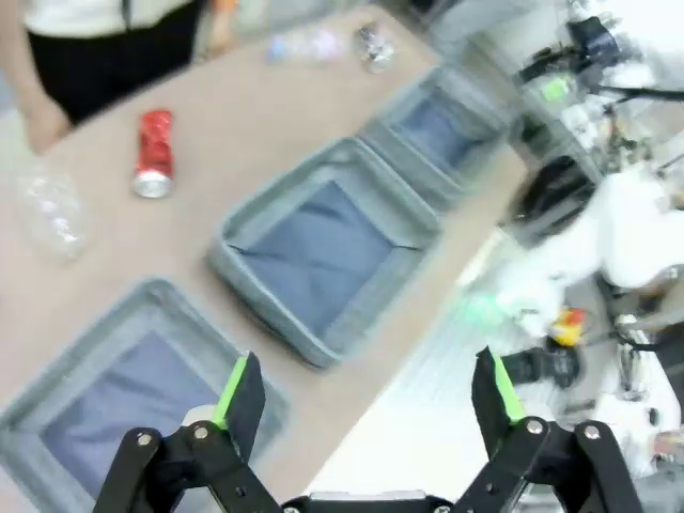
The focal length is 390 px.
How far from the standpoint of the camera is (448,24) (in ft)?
4.937

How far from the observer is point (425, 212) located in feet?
1.908

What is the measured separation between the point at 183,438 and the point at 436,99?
33.33 inches

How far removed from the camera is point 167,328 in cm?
42.4

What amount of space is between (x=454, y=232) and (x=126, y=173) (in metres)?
0.558

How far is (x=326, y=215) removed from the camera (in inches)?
22.89

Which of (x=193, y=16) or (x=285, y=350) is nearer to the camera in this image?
(x=285, y=350)

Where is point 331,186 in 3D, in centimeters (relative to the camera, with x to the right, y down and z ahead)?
(-2.2, -12.0, 60.1)

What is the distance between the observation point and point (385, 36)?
0.850 metres

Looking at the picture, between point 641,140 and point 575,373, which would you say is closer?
point 575,373

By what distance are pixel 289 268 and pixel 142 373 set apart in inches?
9.34

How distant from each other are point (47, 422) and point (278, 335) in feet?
1.015

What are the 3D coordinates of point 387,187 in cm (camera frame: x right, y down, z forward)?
(6.5, -11.7, 59.2)

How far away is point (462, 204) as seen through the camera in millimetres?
732

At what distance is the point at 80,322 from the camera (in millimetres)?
386

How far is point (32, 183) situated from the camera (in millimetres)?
406

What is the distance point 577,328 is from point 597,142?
4.065ft

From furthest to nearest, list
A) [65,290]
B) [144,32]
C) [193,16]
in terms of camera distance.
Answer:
1. [193,16]
2. [144,32]
3. [65,290]

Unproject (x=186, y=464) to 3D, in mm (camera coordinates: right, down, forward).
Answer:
(-44, 56, 91)

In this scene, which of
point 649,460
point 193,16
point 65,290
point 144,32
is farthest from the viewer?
point 649,460

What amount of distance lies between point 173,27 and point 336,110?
1.143ft

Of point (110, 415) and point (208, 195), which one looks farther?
point (208, 195)

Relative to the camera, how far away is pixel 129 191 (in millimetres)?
469
